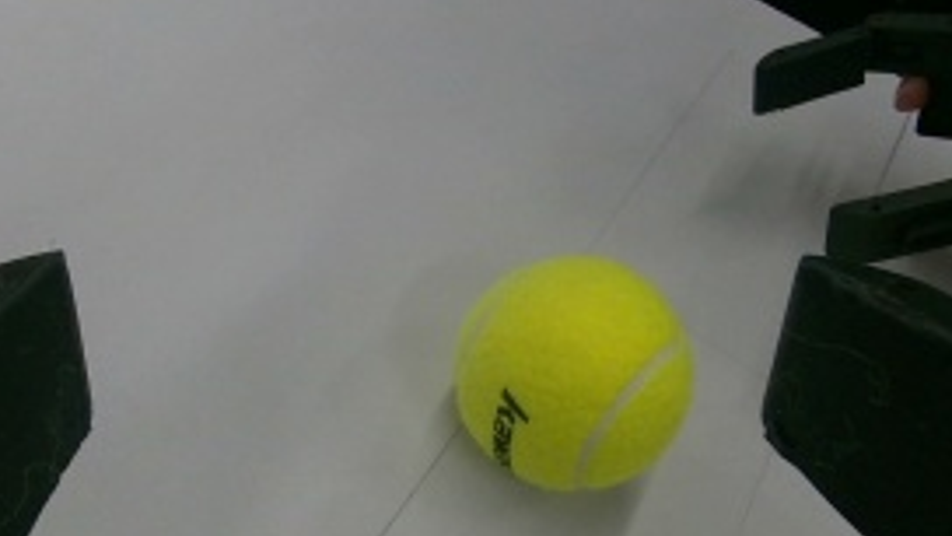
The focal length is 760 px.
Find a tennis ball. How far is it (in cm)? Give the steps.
Position in the image: (572, 352)
Edge pixels: (456, 373), (691, 373)
Size in the image = 691 - 456 = 235 px
Physical size ≈ 6.2 cm
Depth = focal length × physical size / size in the image = 760 × 6.2 / 235 = 20.1 cm
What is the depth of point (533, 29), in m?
0.365
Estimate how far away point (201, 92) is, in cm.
29.3
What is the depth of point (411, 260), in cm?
27.3
